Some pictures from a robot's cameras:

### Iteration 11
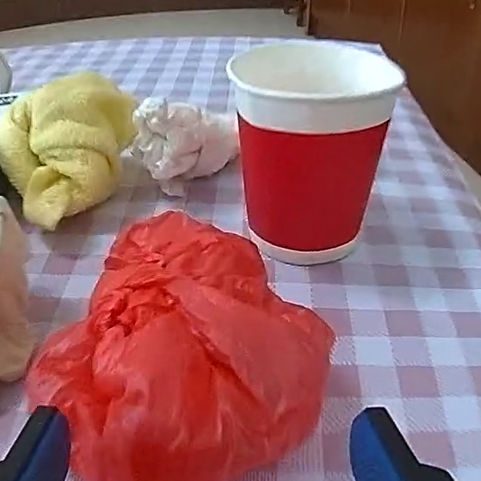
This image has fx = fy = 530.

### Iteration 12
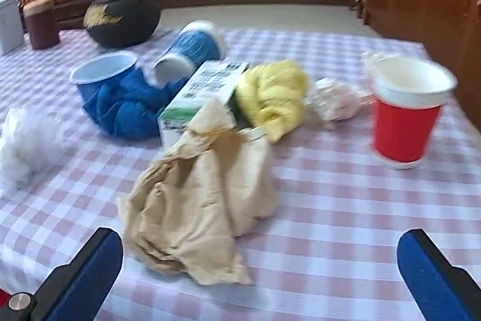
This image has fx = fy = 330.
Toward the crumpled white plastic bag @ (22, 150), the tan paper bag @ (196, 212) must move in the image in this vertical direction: up.
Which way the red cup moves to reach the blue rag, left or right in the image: left.
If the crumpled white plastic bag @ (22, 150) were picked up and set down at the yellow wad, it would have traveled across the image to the right.
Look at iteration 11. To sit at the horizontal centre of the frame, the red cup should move left.
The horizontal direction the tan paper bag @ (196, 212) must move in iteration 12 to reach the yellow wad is right.
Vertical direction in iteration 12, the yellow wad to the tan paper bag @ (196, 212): down.
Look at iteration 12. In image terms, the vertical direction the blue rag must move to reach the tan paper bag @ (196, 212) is down.
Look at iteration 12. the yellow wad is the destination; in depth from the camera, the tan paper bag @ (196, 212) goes farther
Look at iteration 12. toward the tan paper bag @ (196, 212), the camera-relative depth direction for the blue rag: closer
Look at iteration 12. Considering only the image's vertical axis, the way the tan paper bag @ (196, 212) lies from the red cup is down.
